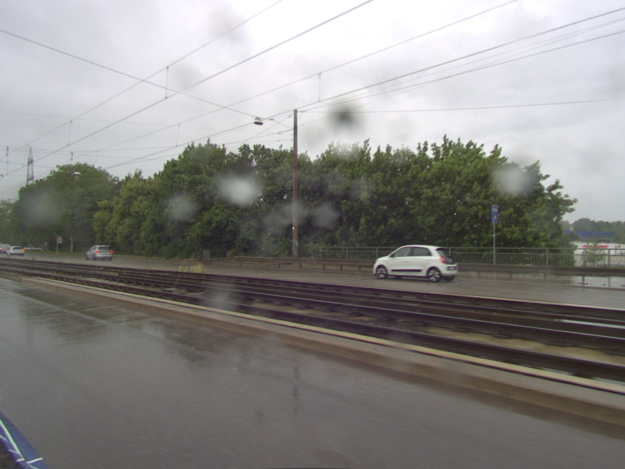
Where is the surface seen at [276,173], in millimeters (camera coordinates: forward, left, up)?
(35991, 3300, 5465)

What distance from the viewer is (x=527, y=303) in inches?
338

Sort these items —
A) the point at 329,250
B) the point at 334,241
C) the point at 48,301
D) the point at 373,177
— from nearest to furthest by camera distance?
the point at 48,301
the point at 373,177
the point at 329,250
the point at 334,241

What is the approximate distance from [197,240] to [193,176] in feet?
26.0

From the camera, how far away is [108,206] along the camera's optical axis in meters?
61.1

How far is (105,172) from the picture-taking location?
74266mm

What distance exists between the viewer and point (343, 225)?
37.7 metres

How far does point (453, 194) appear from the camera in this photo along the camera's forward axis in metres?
23.4

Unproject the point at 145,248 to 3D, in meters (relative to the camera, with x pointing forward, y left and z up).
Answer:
(50.78, 21.84, -1.83)

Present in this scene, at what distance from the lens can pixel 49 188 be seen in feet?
262

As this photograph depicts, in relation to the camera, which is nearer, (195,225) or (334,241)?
(334,241)

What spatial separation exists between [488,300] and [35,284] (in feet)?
48.0

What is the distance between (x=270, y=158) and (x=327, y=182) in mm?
8960

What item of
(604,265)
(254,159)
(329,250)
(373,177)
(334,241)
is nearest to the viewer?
(604,265)

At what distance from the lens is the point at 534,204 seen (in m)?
22.4

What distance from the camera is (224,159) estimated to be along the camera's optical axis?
48275 millimetres

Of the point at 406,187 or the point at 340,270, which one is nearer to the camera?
the point at 340,270

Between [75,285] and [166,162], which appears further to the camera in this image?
[166,162]

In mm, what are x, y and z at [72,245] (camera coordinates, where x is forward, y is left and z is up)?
(72353, 44580, -1913)

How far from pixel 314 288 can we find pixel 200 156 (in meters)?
35.2

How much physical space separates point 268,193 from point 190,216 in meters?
16.5

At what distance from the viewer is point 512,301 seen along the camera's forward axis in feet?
29.0

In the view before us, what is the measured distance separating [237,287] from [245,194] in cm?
2484
